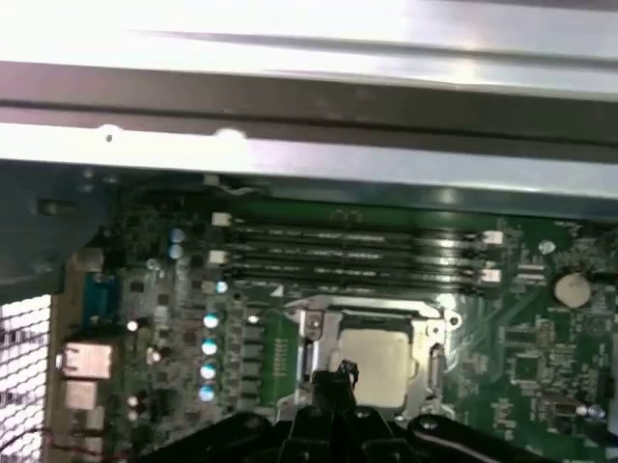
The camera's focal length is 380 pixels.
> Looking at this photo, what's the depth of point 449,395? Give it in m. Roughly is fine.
It's 0.22 meters away.
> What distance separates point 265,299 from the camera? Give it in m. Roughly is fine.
That's 0.22 meters.
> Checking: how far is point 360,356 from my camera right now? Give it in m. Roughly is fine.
Approximately 0.22 meters.
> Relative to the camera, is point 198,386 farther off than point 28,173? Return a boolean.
True
